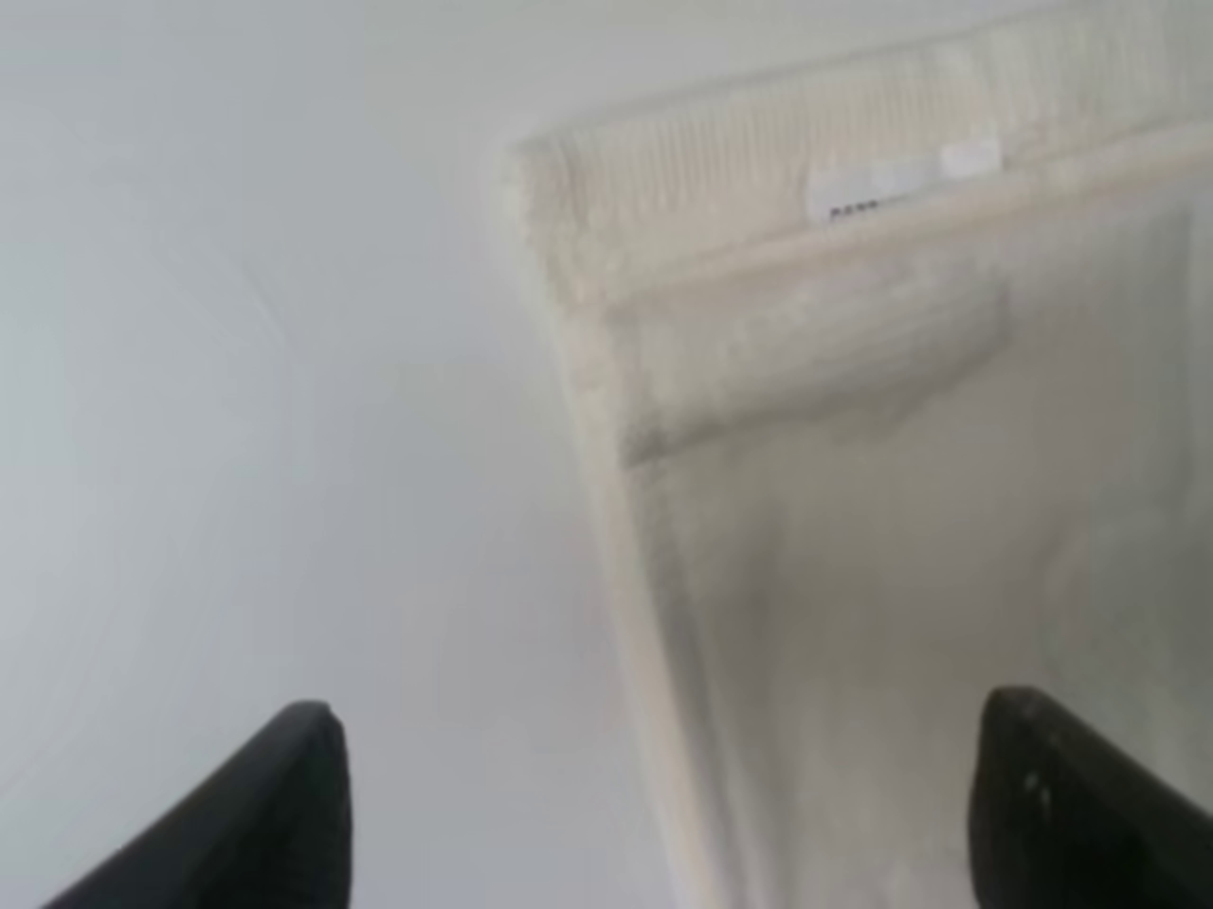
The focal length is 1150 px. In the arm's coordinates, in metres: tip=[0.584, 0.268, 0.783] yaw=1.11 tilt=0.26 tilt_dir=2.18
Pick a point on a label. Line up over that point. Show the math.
Label: at (901, 175)
Spot straight below the gripper: (594, 604)
Gap right in the image ≈ 0.046 m
Gap up in the image ≈ 0.063 m
Image right, in the arm's axes = (cos(yaw), sin(yaw)) = (cos(1.11), sin(1.11)) = (0.445, 0.896)
Image up, in the arm's axes = (-sin(yaw), cos(yaw)) = (-0.896, 0.445)
Move = gap right × image right + gap up × image up = 0.046 × (0.445, 0.896) + 0.063 × (-0.896, 0.445) = (-0.036, 0.069) m
Target = tip + move = (0.584, 0.268) + (-0.036, 0.069) = (0.548, 0.337) m
Distance to move = √((-0.036)² + 0.069²) = 0.078 m
Lined up before moving (within 0.02 m)? 0.078 ≥ 0.02, so no
